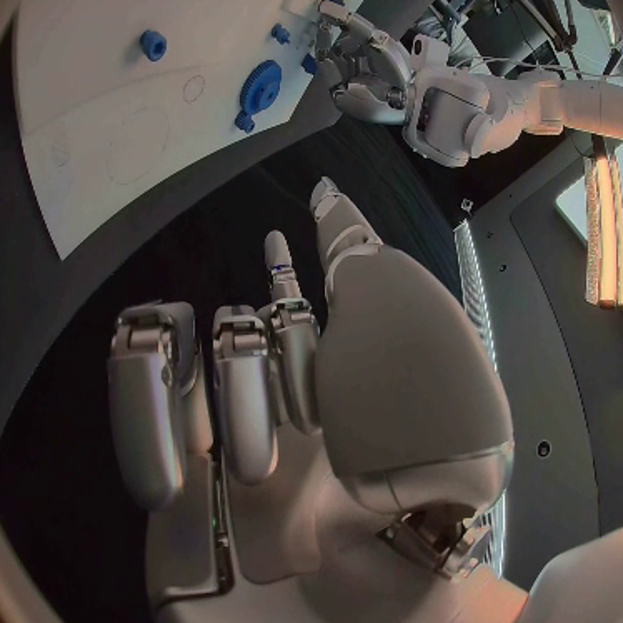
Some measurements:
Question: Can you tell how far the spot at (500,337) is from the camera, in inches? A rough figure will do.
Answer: 49 in

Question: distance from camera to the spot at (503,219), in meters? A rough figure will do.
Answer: 1.66 m

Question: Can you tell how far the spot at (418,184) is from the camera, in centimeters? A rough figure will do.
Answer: 214 cm

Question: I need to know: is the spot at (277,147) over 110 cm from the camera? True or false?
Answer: False

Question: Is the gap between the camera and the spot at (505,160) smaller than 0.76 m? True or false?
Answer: False

